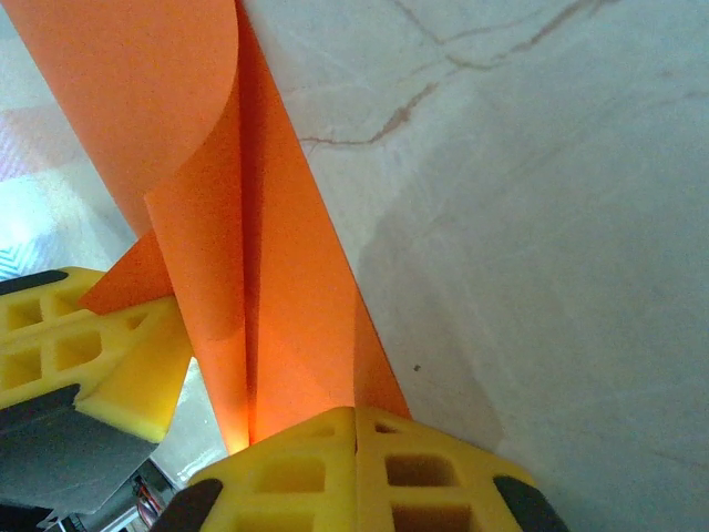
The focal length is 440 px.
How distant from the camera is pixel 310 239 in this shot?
0.079m

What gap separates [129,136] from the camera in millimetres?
112

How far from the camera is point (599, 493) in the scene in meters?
0.058

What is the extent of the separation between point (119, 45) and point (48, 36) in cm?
4.8

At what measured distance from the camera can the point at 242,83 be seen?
0.240ft

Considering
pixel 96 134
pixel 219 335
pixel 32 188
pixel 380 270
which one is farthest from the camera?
pixel 32 188

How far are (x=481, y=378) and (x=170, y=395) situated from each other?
95 mm

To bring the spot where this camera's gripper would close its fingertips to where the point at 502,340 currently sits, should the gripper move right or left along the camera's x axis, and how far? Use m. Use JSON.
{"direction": "right", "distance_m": 0.019}

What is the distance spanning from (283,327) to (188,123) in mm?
48

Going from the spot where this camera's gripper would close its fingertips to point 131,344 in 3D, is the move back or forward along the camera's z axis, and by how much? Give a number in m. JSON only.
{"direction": "forward", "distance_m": 0.019}

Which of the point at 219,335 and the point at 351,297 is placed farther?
the point at 219,335

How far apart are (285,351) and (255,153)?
48 mm

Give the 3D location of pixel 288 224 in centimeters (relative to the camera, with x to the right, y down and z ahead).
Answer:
(-1.1, -0.8, 8.1)

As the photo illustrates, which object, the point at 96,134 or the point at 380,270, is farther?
the point at 96,134

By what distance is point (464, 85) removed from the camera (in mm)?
48

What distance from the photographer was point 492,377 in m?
0.063

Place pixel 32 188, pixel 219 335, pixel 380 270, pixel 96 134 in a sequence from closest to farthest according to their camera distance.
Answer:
pixel 380 270 < pixel 219 335 < pixel 96 134 < pixel 32 188

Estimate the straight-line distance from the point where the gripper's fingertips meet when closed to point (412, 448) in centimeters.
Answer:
2.3

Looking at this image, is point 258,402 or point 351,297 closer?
point 351,297

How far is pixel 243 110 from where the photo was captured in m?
0.076

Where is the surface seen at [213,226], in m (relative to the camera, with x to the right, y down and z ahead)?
(-0.026, -0.008, 0.083)

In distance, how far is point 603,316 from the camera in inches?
1.88

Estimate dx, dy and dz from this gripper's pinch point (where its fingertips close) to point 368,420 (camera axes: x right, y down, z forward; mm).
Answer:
(2, -6, -11)

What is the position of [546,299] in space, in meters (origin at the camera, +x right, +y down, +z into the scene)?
(0.024, 0.004, 0.052)

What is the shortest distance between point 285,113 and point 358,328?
39 millimetres

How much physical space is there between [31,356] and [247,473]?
80 mm

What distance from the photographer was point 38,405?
0.099 m
